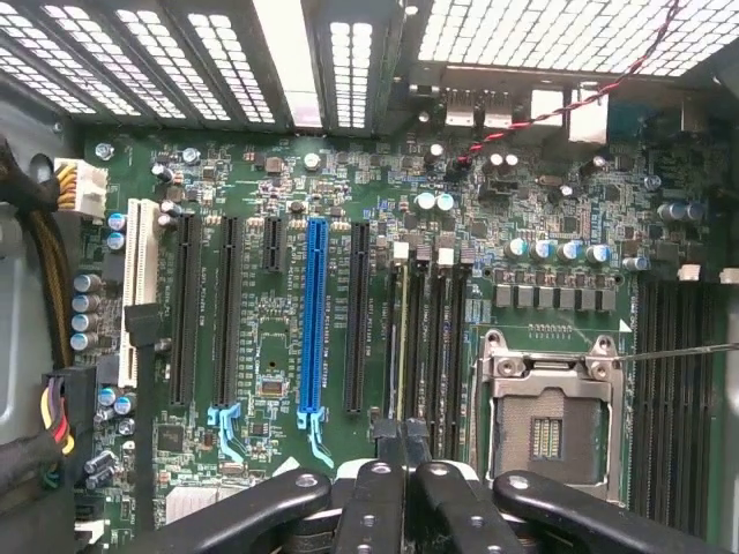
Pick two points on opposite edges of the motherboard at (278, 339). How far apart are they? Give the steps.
Real size: about 27.3 cm
Edges: (75, 336), (638, 347)
Size in the image = sqrt((638 - 75)^2 + (347 - 336)^2) = 563 px
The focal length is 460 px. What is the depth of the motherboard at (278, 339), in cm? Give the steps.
Depth = focal length * real size / size in the image = 460 * 27.3 / 563 = 22.3 cm
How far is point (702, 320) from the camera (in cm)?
22.5
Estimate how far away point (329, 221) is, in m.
0.222
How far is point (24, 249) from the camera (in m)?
0.193
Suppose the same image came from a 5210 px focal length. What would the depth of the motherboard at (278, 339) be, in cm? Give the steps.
Depth = focal length * real size / size in the image = 5210 * 27.3 / 563 = 252.6 cm
